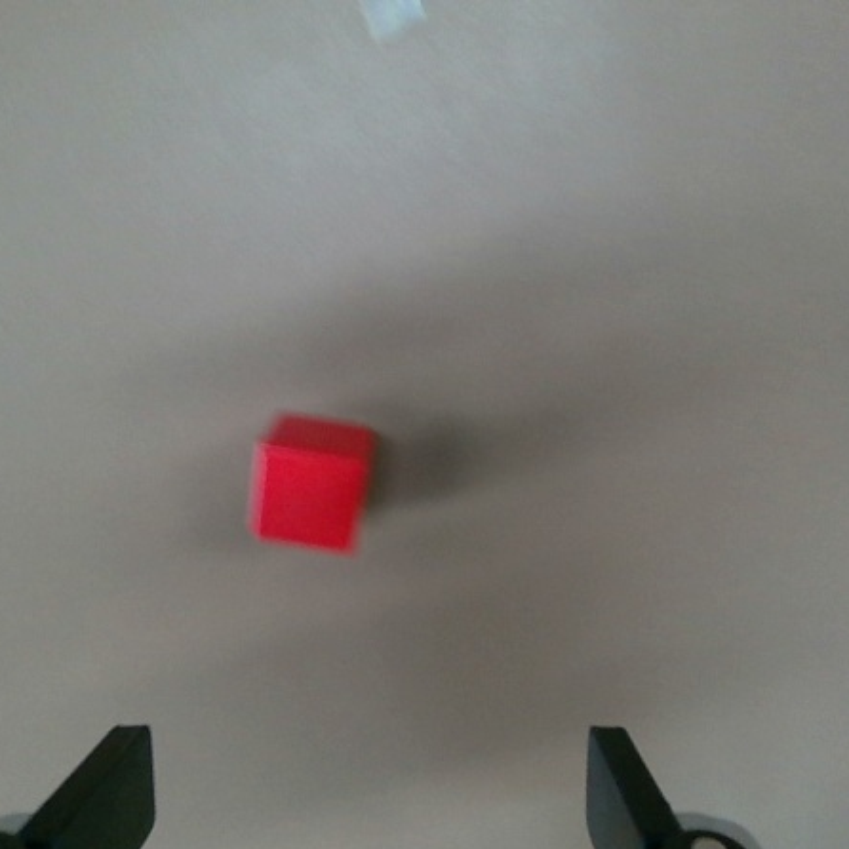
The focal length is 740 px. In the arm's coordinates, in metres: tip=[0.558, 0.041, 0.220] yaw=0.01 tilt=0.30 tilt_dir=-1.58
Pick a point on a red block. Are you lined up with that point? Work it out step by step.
Red block: pixel (313, 461)
Where the gripper would land: (400, 417)
Error right in the picture ≈ -0.038 m
Error up in the picture ≈ -0.004 m
Picture right, in the arm's axes = (cos(yaw), sin(yaw)) = (cos(0.01), sin(0.01)) = (1.000, 0.010)
Picture up, in the arm's axes = (-sin(yaw), cos(yaw)) = (-0.010, 1.000)
Move = error right × picture right + error up × picture up = -0.038 × (1.000, 0.010) + (-0.004) × (-0.010, 1.000) = (-0.038, -0.004) m
Target = tip + move = (0.558, 0.041) + (-0.038, -0.004) = (0.520, 0.037) m
Distance to move = √((-0.038)² + (-0.004)²) = 0.038 m
Lined up (within 0.02 m)? 0.038 ≥ 0.02, so no
